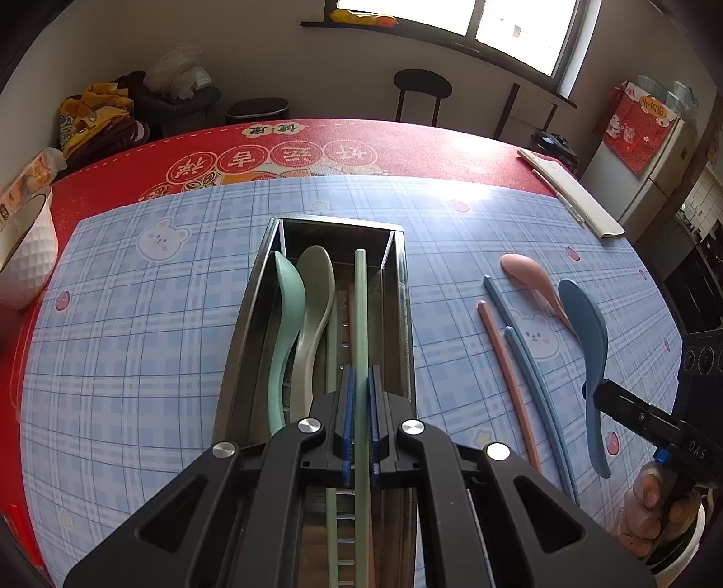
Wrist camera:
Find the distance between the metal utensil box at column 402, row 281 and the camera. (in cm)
17.0 cm
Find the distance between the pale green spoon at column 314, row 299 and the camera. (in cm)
17.8 cm
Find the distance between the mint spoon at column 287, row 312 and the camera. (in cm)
15.9 cm
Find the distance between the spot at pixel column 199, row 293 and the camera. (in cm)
19.0 cm
